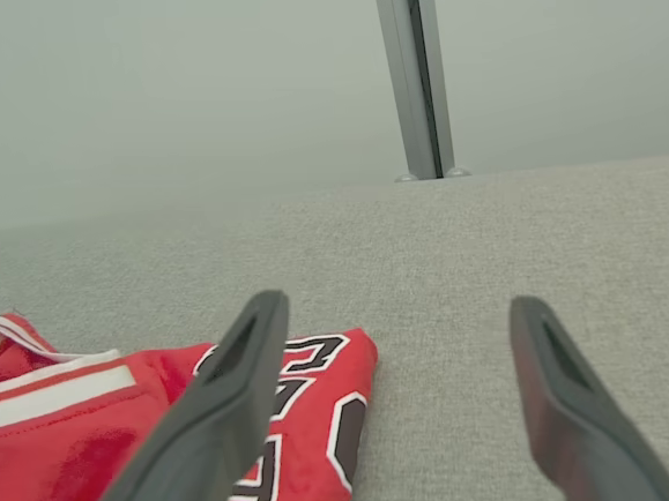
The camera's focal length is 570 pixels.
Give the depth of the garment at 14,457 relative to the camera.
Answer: about 7.1 inches
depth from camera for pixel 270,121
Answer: about 30.3 inches
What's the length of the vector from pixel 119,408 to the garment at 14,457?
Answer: about 1.3 inches
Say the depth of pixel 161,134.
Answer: about 32.4 inches
